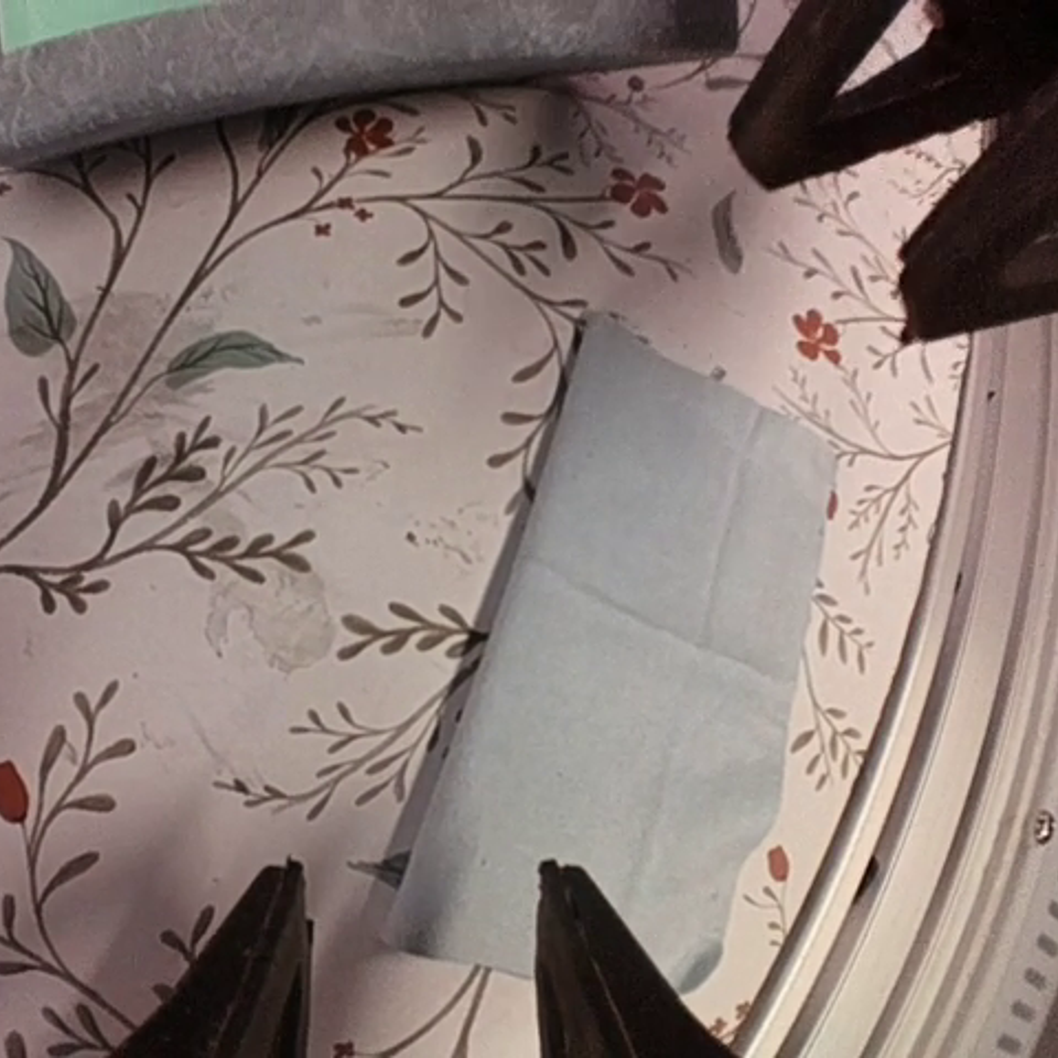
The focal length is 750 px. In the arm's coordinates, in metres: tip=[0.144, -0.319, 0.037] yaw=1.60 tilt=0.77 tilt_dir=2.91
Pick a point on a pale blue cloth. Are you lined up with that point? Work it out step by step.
Pale blue cloth: at (620, 739)
Where the gripper would land, going straight down: (380, 861)
Offset right in the picture: about 0.048 m
Offset up in the picture: about 0.022 m
Picture right, in the arm's axes = (cos(yaw), sin(yaw)) = (cos(1.60), sin(1.60)) = (-0.029, 1.000)
Picture up, in the arm's axes = (-sin(yaw), cos(yaw)) = (-1.000, -0.029)
Move = offset right * picture right + offset up * picture up = 0.048 * (-0.029, 1.000) + 0.022 * (-1.000, -0.029) = (-0.023, 0.047) m
Goal = tip + move = (0.144, -0.319) + (-0.023, 0.047) = (0.121, -0.272) m
Distance to move = sqrt((-0.023)^2 + 0.047^2) = 0.052 m
Lined up (within 0.02 m)? 0.052 >= 0.02, so no
